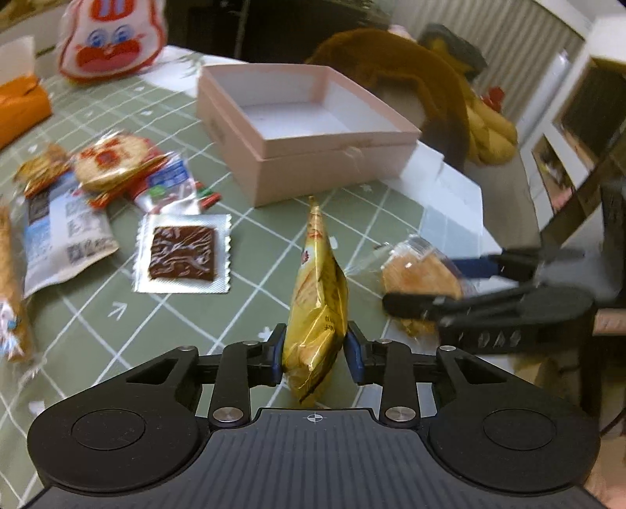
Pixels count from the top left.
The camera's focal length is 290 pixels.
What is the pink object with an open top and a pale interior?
An empty box

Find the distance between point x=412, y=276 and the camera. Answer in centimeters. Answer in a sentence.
I'd estimate 20.0 cm.

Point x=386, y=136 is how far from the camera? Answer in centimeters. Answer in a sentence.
That's 27.2 cm.

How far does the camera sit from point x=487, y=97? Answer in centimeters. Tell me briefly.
About 250.3 cm from the camera.

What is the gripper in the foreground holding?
A shiny yellow snack packet

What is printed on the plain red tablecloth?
The table covering is green rather than plain red, and it has a grid of white lines.

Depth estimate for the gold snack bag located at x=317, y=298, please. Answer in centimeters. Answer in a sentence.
It's 12.0 cm away.

